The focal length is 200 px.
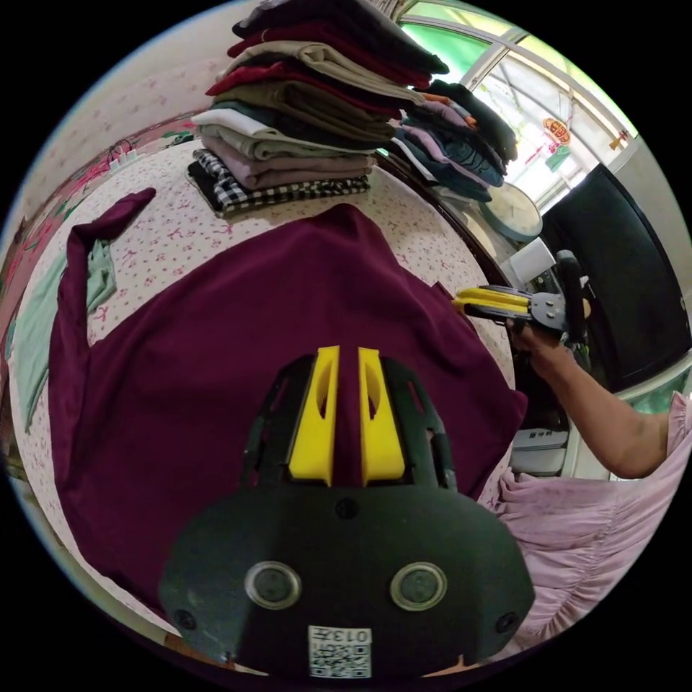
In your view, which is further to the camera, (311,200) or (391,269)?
(311,200)

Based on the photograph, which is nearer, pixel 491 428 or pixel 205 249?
pixel 205 249

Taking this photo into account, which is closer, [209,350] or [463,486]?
[209,350]

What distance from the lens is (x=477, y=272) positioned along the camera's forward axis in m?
0.423

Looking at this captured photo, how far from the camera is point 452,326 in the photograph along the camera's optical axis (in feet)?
0.879

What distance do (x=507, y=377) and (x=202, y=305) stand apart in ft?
1.684

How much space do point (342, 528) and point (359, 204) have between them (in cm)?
46.3

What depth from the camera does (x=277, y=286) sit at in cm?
22.0

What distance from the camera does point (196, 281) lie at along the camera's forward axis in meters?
0.184

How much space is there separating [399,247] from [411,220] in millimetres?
133

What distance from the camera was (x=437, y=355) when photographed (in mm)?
255

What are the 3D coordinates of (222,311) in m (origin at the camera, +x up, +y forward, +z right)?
(0.043, 0.191, -0.135)

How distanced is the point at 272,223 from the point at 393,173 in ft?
1.659

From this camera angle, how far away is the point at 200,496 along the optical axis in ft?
0.416

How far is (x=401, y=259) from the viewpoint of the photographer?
0.328 metres

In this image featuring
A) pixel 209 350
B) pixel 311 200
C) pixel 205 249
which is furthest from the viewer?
pixel 311 200

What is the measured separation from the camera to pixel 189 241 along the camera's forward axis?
20.7 cm

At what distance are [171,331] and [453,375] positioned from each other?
1.146ft

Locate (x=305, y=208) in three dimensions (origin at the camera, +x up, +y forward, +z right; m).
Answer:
(0.245, 0.296, -0.073)

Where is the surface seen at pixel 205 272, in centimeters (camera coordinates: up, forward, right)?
(9.0, 19.0, -16.5)

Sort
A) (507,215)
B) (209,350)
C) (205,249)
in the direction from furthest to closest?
(507,215)
(205,249)
(209,350)

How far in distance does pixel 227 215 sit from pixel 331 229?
172mm

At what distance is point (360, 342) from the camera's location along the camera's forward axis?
0.757 feet
